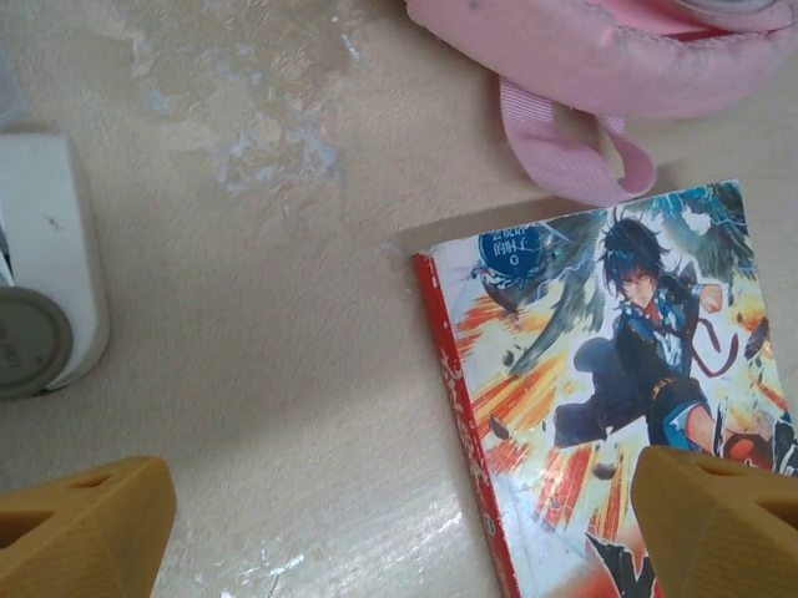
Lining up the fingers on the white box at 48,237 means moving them 8.6 centimeters to the left and 3.4 centimeters up.
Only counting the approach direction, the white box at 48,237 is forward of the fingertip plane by 4.2 centimeters.
